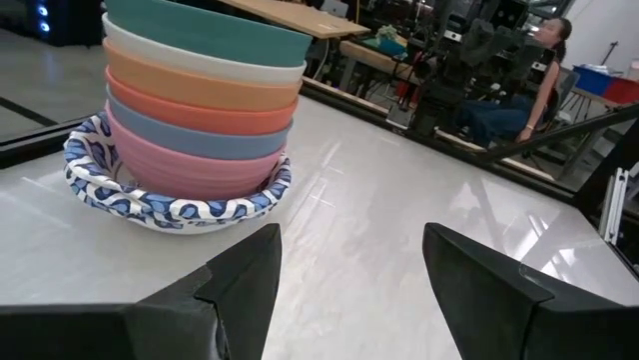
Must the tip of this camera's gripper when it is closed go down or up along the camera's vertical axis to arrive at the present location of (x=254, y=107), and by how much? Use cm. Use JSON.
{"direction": "up", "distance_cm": 6.8}

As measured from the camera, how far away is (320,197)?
15.76 inches

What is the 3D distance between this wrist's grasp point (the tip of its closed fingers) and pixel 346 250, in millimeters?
228

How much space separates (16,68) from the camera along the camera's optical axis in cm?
195.9

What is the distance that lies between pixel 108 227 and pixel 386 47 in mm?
1823

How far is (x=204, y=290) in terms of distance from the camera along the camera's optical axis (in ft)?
0.207

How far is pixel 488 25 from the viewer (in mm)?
486

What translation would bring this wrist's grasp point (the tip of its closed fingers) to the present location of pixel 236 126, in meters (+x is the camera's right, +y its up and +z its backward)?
(-0.067, 0.055, -0.103)

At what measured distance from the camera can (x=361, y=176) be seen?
48.0cm

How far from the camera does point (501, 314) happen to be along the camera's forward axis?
0.066 metres

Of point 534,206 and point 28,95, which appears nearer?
point 534,206

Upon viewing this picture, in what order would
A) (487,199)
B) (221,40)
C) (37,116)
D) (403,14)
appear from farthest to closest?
(403,14) > (37,116) > (487,199) > (221,40)

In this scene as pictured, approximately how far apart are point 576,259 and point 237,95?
0.515 meters

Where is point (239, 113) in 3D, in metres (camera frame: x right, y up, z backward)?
(-0.054, 0.044, -0.210)

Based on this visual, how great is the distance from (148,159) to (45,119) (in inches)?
75.24

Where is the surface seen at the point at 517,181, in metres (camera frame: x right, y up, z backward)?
(0.394, 0.001, -0.646)

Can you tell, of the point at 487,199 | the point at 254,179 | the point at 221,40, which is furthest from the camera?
the point at 487,199

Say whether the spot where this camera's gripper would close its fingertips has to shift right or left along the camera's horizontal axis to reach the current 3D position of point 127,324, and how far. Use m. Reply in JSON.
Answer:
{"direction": "left", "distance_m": 0.032}

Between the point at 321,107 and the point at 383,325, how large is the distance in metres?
0.516

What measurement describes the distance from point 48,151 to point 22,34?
9.925 ft

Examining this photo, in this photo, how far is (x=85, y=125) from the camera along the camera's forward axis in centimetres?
24.7

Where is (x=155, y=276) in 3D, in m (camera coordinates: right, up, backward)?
(-0.125, -0.071, -0.241)

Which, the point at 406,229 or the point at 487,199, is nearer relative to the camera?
the point at 406,229

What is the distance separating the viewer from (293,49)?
0.705ft

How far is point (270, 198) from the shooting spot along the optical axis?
247mm

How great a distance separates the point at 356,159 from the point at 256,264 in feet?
1.500

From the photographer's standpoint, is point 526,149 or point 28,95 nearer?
point 526,149
